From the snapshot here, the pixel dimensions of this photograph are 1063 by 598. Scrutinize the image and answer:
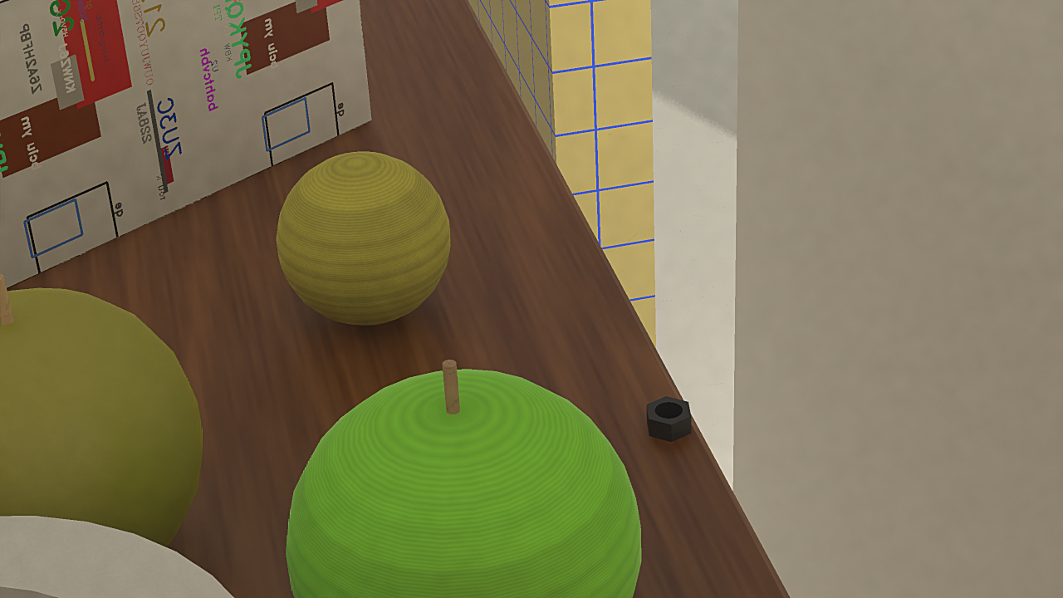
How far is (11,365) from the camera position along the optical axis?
14.40 inches

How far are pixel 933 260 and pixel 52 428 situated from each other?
0.674 metres

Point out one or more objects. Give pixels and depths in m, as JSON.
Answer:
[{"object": "nut", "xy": [668, 419], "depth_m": 0.434}]

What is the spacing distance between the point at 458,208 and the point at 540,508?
20.6cm

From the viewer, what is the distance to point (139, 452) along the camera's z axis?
371 mm

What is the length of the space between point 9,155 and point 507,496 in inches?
8.46

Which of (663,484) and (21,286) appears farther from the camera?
(21,286)

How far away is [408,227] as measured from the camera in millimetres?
458

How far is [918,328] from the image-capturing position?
1.003 m

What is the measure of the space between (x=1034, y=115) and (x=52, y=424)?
568 millimetres

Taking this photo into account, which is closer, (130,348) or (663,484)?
(130,348)

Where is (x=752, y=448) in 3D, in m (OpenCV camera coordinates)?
(0.155, 0.105, 1.348)

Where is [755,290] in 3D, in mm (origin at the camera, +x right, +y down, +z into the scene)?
(149, -6, 1278)

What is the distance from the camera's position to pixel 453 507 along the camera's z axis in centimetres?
33.0

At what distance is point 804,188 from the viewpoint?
3.754 feet

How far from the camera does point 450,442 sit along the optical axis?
1.109ft

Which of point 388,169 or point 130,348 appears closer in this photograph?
point 130,348

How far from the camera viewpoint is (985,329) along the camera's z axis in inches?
36.14
